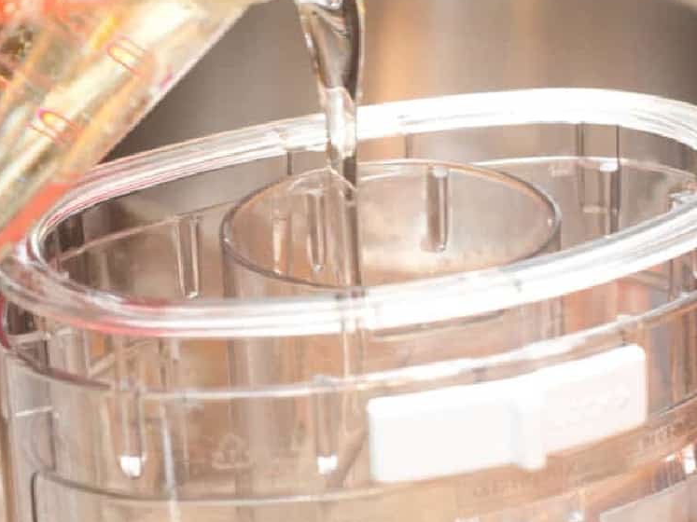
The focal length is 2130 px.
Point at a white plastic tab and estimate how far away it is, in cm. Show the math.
Location: (507, 418)
Edge pixels: (370, 449), (644, 387)
Apparent size = sqrt((644 - 370)^2 + (449 - 387)^2) = 281 px
True size ≈ 4.0 cm
Distance = focal length * true size / apparent size = 2130 * 4.0 / 281 = 30.3 cm
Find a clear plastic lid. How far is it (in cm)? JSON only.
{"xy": [517, 134], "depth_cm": 37.3}
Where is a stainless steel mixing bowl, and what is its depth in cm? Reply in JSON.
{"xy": [512, 48], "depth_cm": 61.9}
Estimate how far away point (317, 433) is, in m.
0.313
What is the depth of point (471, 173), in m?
0.359
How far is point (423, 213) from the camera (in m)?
0.365
